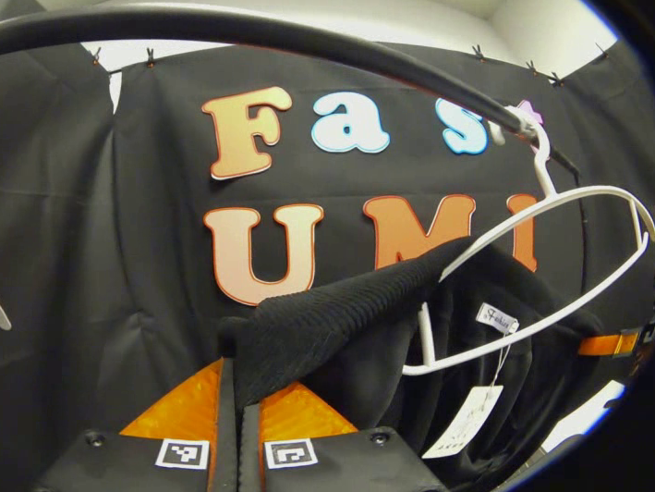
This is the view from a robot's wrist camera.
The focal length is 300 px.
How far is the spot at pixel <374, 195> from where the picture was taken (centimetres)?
89.7 cm
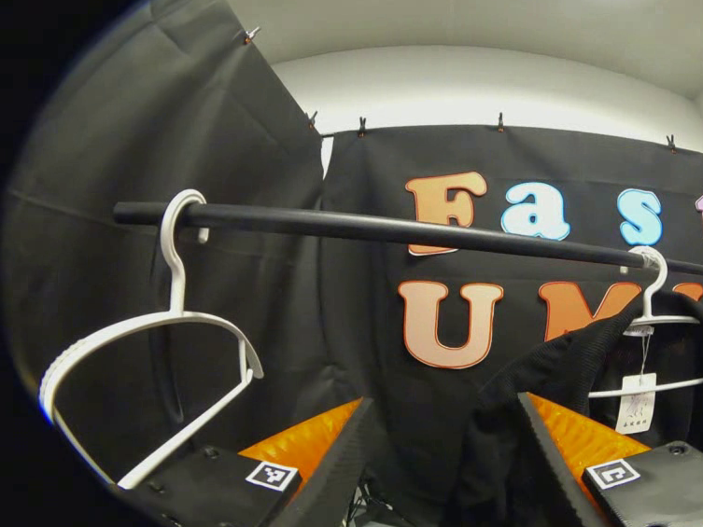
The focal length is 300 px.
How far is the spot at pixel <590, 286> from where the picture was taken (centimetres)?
75.4 cm
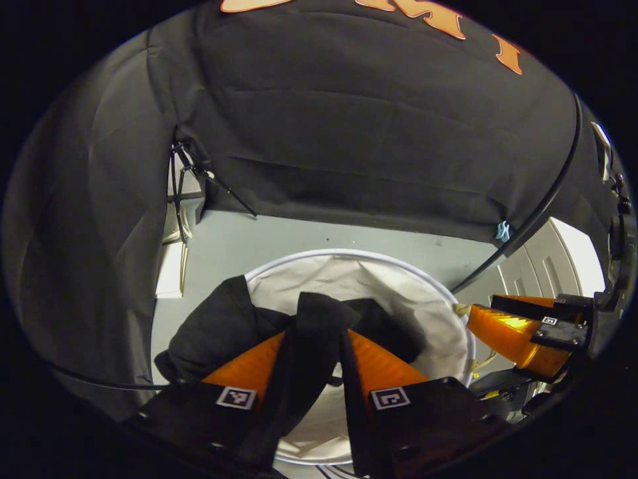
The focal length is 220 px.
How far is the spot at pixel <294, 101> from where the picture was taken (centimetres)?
52.3 cm
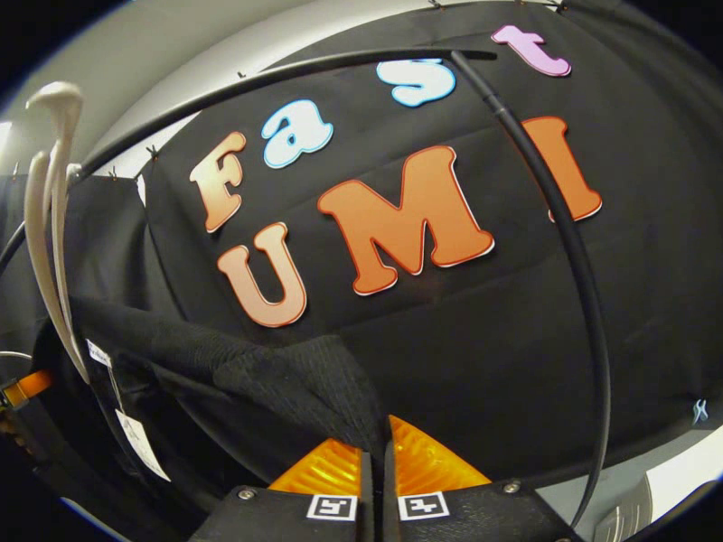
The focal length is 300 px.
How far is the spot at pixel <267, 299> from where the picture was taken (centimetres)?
89.7 cm
